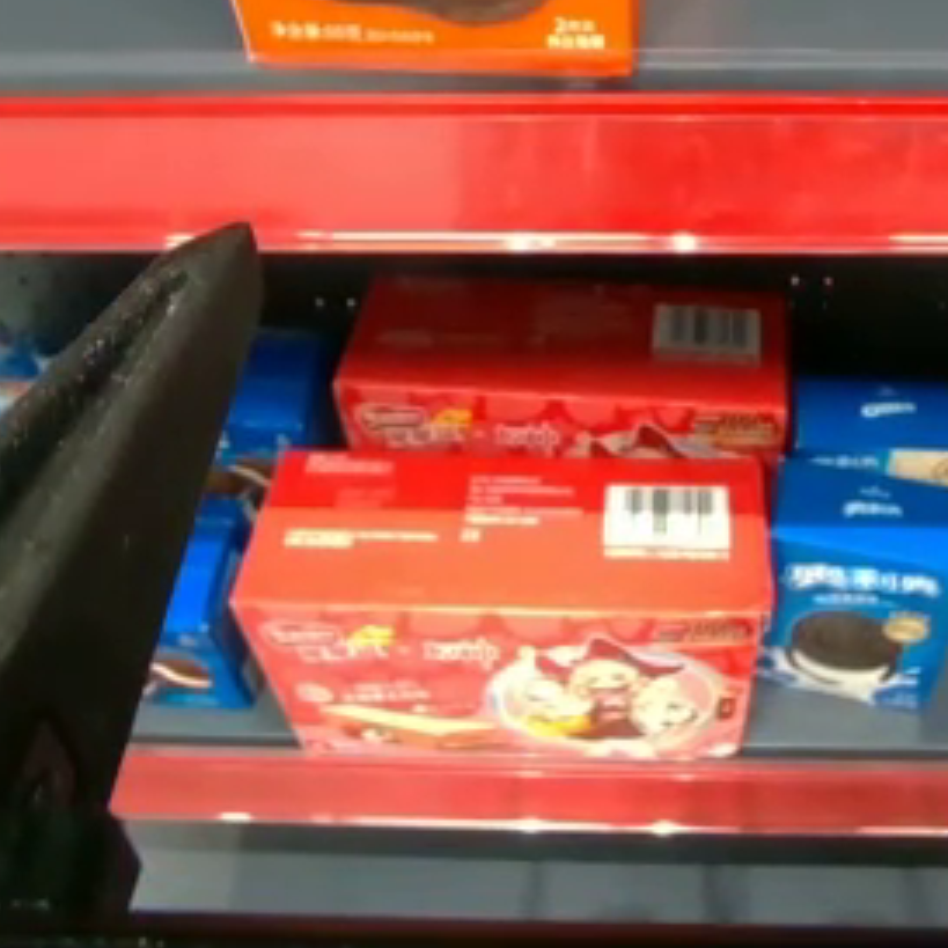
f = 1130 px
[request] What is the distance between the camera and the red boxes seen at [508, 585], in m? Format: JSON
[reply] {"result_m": 0.504}
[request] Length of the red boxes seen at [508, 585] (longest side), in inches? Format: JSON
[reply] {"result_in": 9.3}
